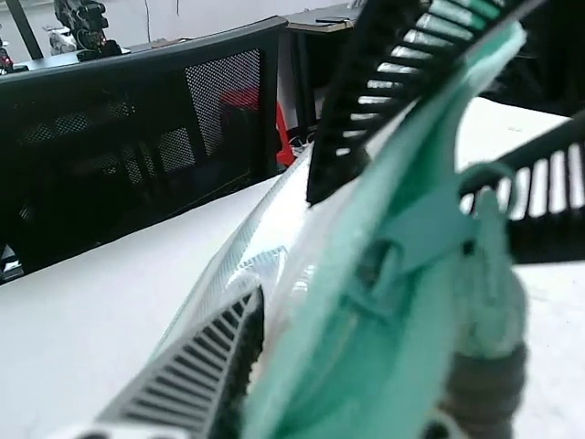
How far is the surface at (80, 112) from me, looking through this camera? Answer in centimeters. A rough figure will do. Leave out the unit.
48
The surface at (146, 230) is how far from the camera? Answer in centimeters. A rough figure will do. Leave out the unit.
54
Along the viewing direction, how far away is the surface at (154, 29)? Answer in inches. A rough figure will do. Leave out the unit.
73
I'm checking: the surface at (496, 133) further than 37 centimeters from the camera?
yes
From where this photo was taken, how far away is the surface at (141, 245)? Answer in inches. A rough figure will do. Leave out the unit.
20
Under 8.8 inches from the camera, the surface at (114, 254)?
no
